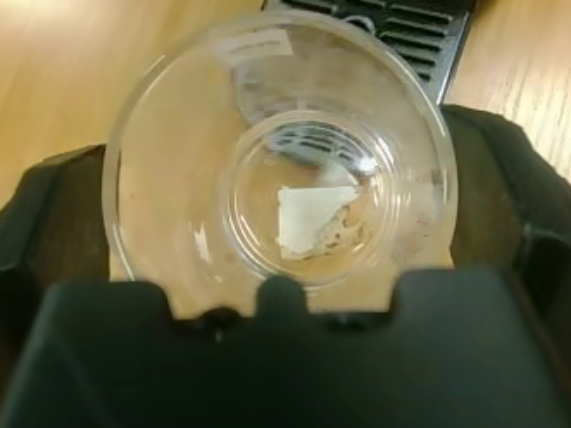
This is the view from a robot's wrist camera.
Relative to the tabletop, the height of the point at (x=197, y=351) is 17.1 cm.
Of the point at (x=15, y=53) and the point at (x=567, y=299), the point at (x=15, y=53) is lower.
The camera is 21.9 cm above the tabletop.
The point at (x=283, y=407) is 17.3 cm above the tabletop.
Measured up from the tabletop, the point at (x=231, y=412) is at 17.4 cm.
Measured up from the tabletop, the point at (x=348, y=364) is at 16.9 cm.
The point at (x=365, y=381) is 17.0 cm above the tabletop.
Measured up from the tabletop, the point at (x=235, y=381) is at 17.2 cm.
